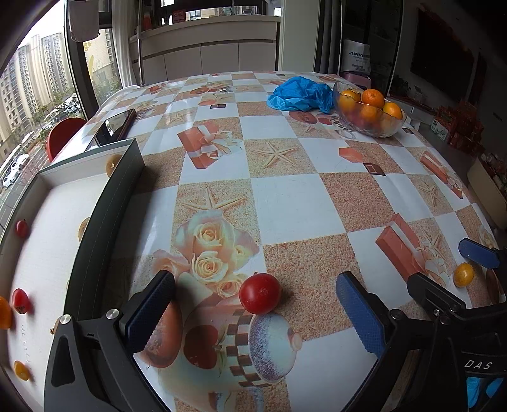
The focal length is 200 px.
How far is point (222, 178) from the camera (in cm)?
17.0
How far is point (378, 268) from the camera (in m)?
0.117
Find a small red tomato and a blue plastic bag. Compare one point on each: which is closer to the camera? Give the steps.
Small red tomato: pixel (261, 291), depth ≈ 9.4 cm
Blue plastic bag: pixel (300, 93), depth ≈ 25.9 cm
Comparison: 9.4 < 25.9
Closer to the camera: small red tomato
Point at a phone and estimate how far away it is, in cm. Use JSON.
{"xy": [115, 127], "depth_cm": 24.6}
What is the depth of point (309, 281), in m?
0.115
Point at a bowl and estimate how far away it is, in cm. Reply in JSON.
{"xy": [367, 119], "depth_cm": 21.1}
